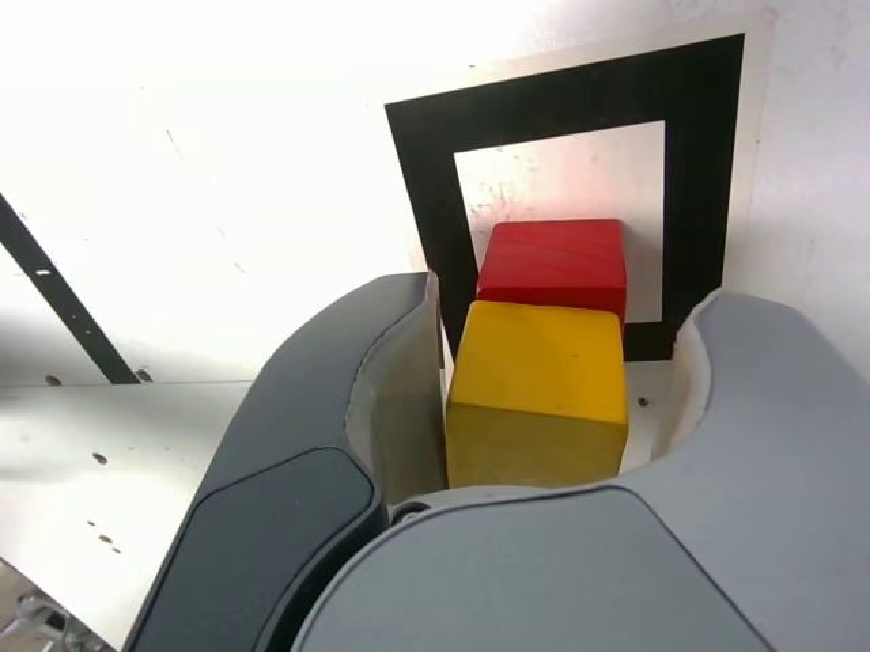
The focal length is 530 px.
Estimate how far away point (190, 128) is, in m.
0.179
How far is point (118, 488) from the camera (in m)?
0.349
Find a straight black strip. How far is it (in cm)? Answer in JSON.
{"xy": [53, 292], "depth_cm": 24.5}
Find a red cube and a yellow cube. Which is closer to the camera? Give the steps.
Red cube: at (553, 265), depth ≈ 14.9 cm
Yellow cube: at (537, 395), depth ≈ 11.9 cm
Depths: 11.9 < 14.9
Closer to the camera: yellow cube
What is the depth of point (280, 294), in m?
0.216
